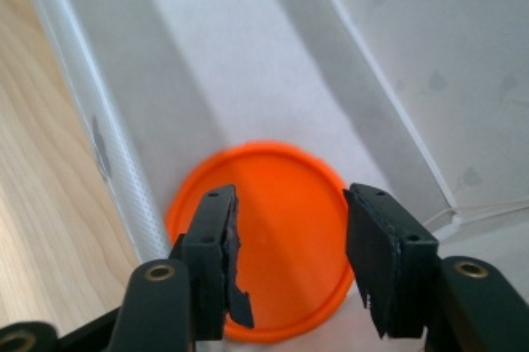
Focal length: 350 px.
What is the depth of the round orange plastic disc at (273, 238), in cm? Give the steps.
True size ≈ 15.6 cm
Edges: (223, 152), (322, 322)
Apparent size = √((322 - 223)² + (322 - 152)²) = 197 px
Distance from the camera = focal length × true size / apparent size = 350 × 15.6 / 197 = 27.7 cm
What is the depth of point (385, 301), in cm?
7.7
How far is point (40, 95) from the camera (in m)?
0.281
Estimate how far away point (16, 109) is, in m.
0.274
